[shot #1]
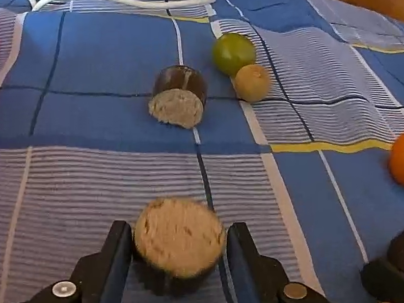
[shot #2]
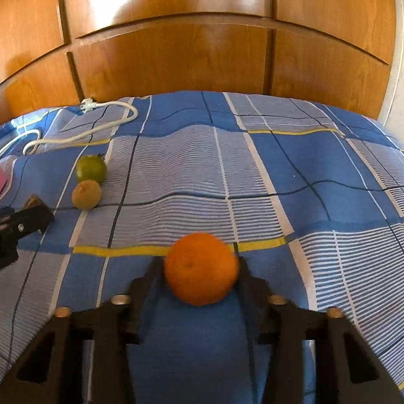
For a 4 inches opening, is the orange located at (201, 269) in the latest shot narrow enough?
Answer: Yes
